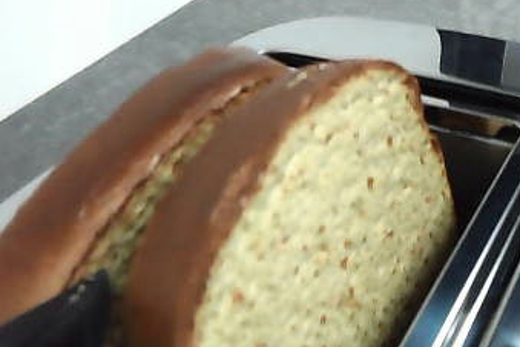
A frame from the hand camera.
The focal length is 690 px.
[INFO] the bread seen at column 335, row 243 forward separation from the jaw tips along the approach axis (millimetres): 24
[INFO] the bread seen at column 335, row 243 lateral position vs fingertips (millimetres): right by 1
